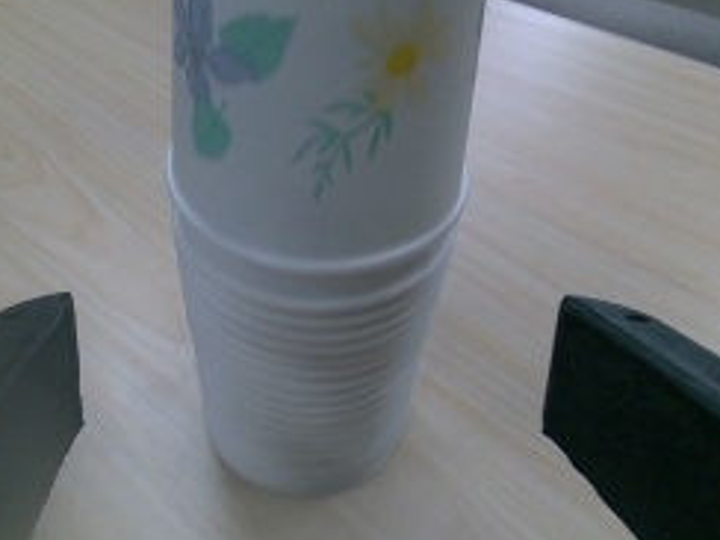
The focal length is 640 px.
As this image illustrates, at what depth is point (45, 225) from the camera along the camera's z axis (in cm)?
29.3

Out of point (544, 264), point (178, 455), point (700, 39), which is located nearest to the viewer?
point (178, 455)

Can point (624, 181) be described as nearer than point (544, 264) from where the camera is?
No

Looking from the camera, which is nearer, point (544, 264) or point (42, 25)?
point (544, 264)

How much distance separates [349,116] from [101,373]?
0.16 metres

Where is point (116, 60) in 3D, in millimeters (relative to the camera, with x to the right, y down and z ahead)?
(-159, -138, 404)

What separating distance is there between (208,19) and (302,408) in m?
0.10

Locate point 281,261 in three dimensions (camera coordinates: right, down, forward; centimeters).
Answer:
(-1.8, -0.2, 14.2)

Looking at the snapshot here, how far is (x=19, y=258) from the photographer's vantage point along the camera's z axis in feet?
0.91

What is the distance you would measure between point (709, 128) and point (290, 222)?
325mm

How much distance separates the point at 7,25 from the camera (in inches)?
17.07

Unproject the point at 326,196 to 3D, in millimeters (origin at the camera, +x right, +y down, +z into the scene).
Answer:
(-8, -15, 135)

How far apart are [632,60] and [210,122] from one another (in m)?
0.38

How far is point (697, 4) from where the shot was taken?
4.823ft

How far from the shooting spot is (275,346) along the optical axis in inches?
6.26

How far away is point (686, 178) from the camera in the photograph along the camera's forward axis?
35.0cm

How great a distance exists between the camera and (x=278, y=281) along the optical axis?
0.14m

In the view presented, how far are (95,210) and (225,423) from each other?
6.24 inches

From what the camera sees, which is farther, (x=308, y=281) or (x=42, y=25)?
(x=42, y=25)

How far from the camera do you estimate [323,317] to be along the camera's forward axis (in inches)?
6.00

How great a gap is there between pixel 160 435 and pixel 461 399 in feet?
0.37

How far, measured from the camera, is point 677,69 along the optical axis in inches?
16.88

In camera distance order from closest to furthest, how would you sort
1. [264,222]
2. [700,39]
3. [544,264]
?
[264,222] < [544,264] < [700,39]
